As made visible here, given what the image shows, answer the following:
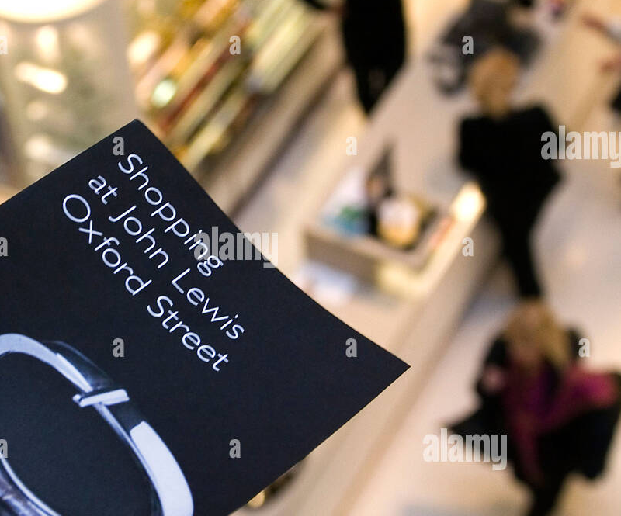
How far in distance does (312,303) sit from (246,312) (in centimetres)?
11

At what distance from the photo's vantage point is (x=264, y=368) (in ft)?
6.96

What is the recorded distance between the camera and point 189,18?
629 centimetres

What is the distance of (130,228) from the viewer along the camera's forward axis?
6.93ft

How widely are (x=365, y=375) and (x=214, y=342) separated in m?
0.25

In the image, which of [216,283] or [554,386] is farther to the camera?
[554,386]

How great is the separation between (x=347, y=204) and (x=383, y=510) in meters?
1.35

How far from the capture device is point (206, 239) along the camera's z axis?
214cm

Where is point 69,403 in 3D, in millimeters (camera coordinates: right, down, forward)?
(-386, 234, 2093)

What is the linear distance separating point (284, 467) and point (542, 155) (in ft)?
12.6

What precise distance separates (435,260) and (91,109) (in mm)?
1688

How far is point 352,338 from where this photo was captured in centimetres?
210

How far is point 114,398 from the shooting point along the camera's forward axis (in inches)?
82.1

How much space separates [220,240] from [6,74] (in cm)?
396

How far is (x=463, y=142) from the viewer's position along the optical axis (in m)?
5.73

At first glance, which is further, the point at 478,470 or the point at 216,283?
the point at 478,470

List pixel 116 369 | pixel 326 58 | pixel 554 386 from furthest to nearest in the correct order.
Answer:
pixel 326 58 > pixel 554 386 > pixel 116 369

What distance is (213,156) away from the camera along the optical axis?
6705mm

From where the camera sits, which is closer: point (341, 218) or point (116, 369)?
point (116, 369)

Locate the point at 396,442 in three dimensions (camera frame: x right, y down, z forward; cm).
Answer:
(38, 82, 587)

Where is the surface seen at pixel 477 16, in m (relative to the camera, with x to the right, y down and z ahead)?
(0.79, -1.15, 6.35)

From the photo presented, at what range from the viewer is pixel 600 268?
640cm

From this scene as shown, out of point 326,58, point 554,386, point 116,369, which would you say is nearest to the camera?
point 116,369
